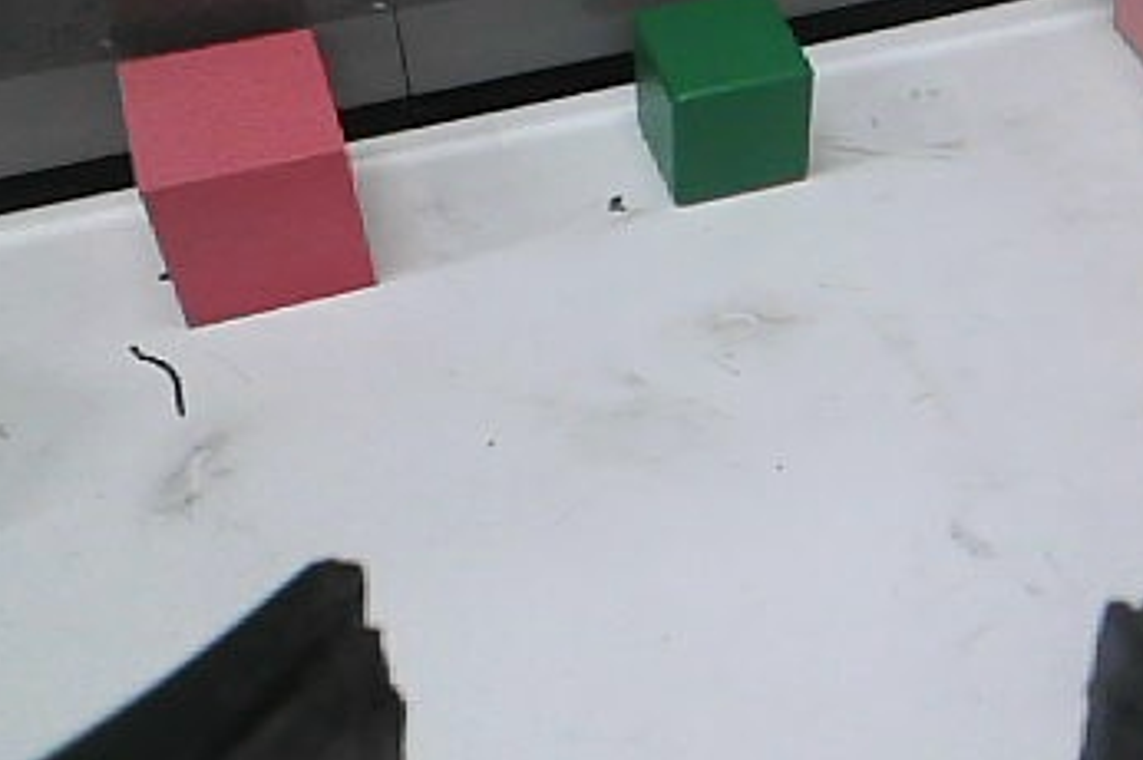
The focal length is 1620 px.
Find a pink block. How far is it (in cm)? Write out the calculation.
Pixel: (232, 130)
Endpoints: (216, 49), (274, 307)
Size in pixels = √((274 − 216)² + (307 − 49)²) = 264 px
Physical size ≈ 8.2 cm
Distance from the camera = focal length × physical size ÷ size in pixels = 1620 × 8.2 ÷ 264 = 50.3 cm
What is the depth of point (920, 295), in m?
0.529
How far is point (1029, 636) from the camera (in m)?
0.444
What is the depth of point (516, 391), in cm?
49.8
